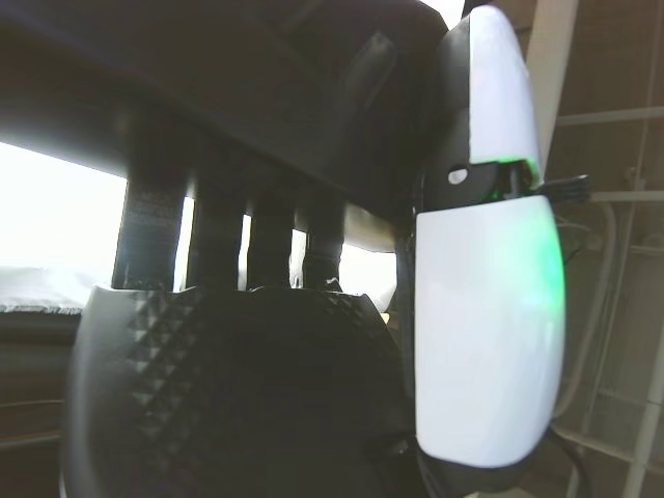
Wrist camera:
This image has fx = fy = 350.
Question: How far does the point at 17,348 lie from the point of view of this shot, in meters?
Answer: 0.318

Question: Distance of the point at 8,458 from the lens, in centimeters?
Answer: 40.4

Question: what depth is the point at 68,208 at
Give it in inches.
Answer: 12.3

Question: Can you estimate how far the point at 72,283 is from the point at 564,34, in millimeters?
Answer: 2339

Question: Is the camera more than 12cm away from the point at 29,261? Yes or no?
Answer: yes

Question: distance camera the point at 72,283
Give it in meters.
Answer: 0.334

